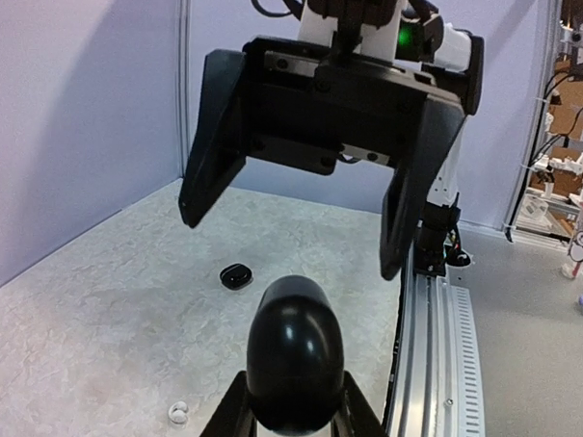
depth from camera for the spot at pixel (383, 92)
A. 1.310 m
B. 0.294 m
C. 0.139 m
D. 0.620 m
C
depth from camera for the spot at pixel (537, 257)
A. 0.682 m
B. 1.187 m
A
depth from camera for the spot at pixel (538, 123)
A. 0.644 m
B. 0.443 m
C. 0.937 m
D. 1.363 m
A
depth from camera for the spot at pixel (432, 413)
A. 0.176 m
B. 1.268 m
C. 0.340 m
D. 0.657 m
C
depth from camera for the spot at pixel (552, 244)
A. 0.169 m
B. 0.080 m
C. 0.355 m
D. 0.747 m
D
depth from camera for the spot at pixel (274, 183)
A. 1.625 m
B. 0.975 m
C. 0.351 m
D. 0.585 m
B
